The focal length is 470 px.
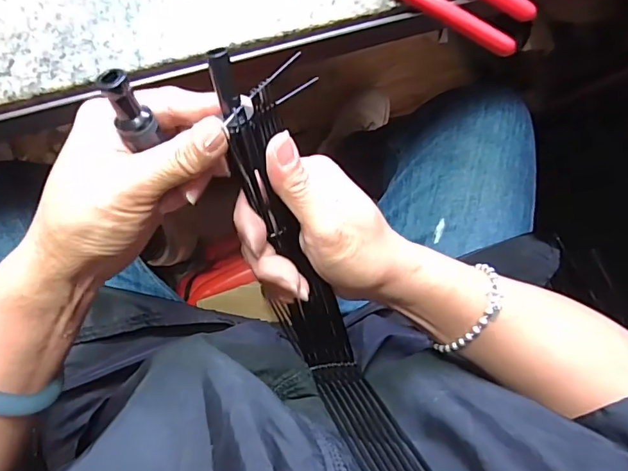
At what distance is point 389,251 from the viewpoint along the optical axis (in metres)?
0.26

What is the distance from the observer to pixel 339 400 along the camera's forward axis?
324mm

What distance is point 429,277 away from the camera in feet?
0.88

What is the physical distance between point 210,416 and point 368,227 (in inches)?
4.85

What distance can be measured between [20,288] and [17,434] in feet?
0.30

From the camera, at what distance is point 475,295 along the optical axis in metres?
0.28

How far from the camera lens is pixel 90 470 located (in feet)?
0.74

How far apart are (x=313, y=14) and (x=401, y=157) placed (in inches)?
10.11

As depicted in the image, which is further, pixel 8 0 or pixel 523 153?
pixel 523 153

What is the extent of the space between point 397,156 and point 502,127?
11.4cm

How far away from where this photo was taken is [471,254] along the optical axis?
431 mm

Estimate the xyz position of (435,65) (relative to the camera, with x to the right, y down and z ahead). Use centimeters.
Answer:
(26.3, -37.7, 104.9)

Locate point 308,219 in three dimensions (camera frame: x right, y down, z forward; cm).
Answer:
(-0.4, -0.8, 23.7)

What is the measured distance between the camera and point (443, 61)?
104.0 cm

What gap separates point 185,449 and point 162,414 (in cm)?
2.5

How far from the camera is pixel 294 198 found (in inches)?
9.20

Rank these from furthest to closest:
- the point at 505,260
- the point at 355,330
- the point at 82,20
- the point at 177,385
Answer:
the point at 505,260
the point at 355,330
the point at 82,20
the point at 177,385

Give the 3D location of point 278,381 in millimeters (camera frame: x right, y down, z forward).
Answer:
(-26, 101, 327)

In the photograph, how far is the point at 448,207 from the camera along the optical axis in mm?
441

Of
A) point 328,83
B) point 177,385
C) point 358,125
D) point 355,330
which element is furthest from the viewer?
point 328,83

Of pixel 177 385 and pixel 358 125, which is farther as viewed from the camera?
pixel 358 125

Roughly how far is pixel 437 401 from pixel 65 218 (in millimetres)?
214

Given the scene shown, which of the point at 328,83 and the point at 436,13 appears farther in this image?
the point at 328,83
